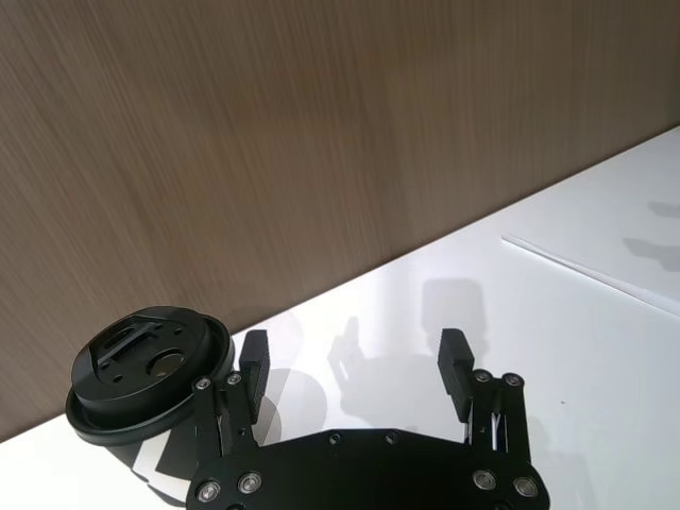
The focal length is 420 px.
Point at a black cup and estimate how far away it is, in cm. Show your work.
Pixel: (135, 372)
Edge pixels: (120, 458), (173, 307)
Span in pixels = √((173 − 120)² + (458 − 307)²) = 160 px
Actual span ≈ 8.2 cm
Depth = focal length × actual span ÷ span in pixels = 420 × 8.2 ÷ 160 = 21.5 cm
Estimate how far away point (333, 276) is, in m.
0.429
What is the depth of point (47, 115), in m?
0.276
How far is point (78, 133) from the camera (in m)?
0.287
